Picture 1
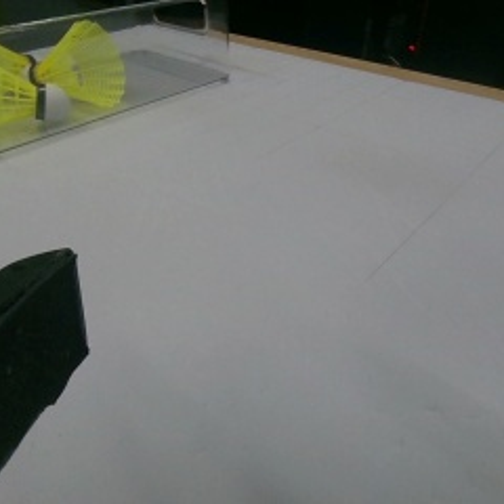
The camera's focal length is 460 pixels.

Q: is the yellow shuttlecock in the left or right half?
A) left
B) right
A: A
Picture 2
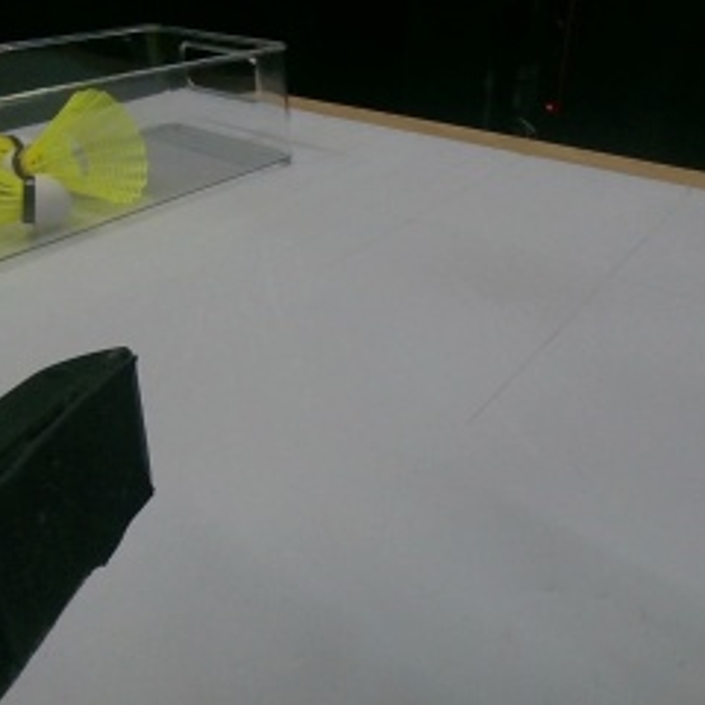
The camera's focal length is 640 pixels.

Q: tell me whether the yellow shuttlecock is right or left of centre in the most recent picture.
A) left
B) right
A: A
